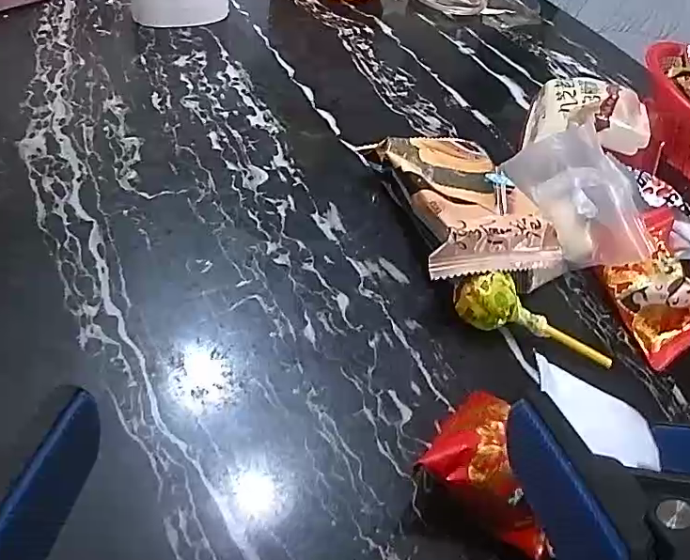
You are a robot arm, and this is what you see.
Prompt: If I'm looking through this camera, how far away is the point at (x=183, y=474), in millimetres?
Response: 182

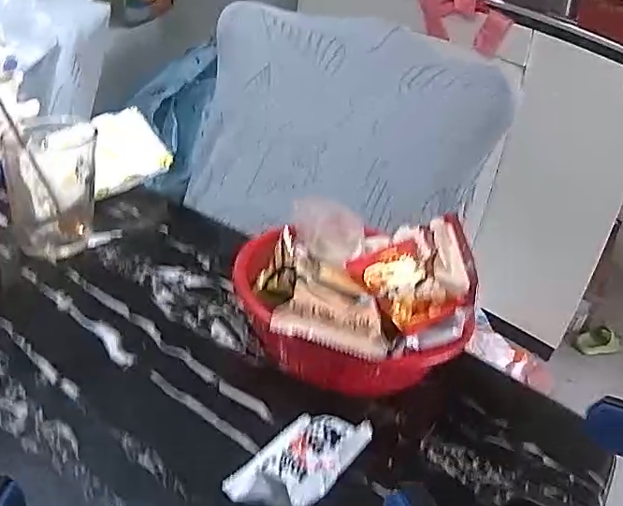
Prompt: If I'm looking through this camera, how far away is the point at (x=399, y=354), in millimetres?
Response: 353

